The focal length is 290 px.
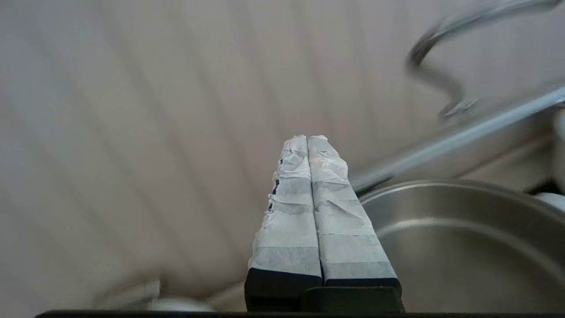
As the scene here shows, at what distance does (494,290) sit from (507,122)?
1.119 feet

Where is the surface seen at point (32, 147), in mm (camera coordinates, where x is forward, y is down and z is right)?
(356, -19, -315)

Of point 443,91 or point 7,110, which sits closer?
point 7,110

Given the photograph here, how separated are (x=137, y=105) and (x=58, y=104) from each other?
0.089 m

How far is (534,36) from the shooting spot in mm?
497

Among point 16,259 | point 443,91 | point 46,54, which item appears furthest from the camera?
point 443,91

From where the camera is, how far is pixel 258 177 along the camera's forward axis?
465 mm

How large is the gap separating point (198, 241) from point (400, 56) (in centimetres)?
44.0

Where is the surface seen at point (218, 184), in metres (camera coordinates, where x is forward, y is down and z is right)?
(0.448, 0.034, -0.101)

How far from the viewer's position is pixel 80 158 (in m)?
0.375

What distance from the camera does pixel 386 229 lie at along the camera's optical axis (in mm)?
477

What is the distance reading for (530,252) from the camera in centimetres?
36.9

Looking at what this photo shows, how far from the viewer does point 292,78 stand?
1.333 ft

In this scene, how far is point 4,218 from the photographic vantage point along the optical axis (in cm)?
38.1

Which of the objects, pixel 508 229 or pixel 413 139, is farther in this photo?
pixel 413 139

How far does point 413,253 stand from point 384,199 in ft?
0.307

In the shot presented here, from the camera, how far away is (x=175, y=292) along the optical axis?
508 mm

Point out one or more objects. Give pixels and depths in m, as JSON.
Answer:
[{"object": "pot", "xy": [464, 247], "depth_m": 0.427}]
